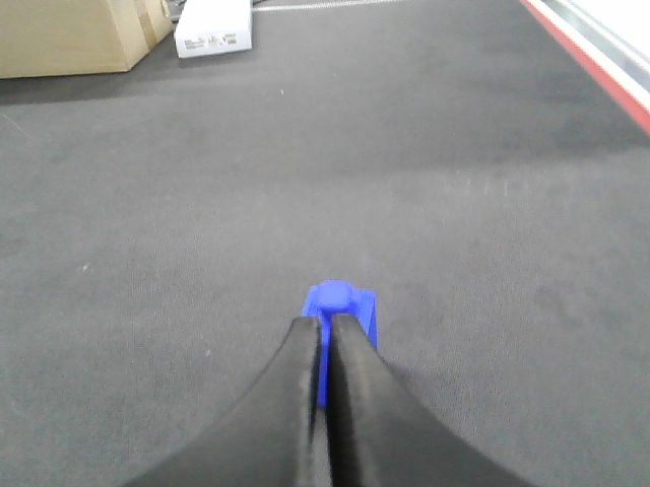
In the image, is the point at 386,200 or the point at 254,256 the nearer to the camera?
the point at 254,256

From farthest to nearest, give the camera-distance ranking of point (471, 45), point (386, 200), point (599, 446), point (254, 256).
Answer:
point (471, 45)
point (386, 200)
point (254, 256)
point (599, 446)

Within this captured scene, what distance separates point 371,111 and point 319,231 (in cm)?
27.6

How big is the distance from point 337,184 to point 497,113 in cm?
25.5

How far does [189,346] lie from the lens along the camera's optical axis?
0.40m

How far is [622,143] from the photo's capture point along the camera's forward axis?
1.902 feet

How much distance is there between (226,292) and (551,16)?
83.1 centimetres

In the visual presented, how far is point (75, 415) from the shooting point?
36.3cm

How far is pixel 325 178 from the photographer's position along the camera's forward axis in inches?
22.96

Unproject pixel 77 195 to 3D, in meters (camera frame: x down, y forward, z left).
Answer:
(-0.038, 0.603, 0.293)

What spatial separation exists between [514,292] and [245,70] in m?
0.65

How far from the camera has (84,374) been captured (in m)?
0.39

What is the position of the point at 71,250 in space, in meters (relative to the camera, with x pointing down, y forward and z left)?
(0.023, 0.519, 0.258)

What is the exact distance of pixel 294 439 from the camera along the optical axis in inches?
2.79

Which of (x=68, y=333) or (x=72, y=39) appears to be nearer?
(x=68, y=333)

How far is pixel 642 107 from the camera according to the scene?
64.8 cm

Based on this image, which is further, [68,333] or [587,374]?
[68,333]

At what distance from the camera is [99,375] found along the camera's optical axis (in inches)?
15.32

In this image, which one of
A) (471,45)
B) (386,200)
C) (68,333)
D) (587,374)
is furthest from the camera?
(471,45)

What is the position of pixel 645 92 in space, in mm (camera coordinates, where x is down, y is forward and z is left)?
(-182, 683, -433)

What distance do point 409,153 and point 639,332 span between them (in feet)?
1.04

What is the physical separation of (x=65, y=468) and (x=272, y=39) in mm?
864

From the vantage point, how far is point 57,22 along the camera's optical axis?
873 mm
